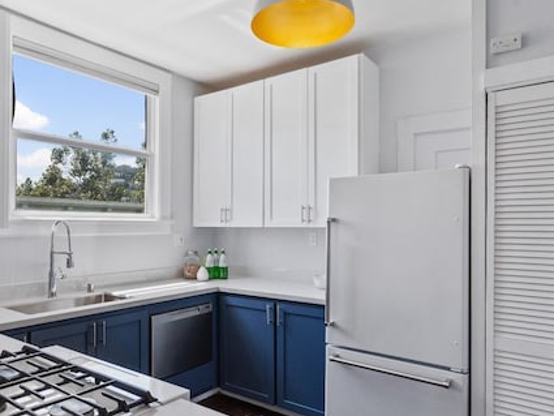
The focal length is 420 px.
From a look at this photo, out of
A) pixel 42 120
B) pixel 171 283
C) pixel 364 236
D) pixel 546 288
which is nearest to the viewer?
pixel 546 288

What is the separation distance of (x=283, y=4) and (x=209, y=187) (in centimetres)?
201

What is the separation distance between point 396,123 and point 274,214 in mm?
1114

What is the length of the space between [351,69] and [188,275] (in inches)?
81.6

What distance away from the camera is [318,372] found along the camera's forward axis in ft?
8.62

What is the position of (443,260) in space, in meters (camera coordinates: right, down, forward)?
(0.79, 0.25, 2.03)

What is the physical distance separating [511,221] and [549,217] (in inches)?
5.4

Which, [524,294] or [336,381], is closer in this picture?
[524,294]

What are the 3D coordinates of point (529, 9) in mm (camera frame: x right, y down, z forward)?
(1079, -846, 1931)

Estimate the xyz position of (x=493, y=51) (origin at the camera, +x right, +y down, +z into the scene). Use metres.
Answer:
(0.96, -0.70, 1.99)

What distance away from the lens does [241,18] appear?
2730 millimetres

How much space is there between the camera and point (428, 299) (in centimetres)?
206

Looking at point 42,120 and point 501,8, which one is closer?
point 501,8

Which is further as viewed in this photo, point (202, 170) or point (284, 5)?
point (202, 170)

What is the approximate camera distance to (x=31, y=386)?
3.35 ft

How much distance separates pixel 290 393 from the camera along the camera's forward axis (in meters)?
2.75

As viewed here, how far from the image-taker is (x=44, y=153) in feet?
9.15

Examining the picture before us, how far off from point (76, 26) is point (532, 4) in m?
2.59

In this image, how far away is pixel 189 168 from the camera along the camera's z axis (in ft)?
12.4

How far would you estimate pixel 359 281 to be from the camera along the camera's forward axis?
2.27 metres

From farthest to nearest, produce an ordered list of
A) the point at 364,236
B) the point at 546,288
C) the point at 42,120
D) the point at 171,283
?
the point at 171,283 > the point at 42,120 > the point at 364,236 > the point at 546,288

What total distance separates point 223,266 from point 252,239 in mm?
376

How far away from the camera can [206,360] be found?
9.91ft
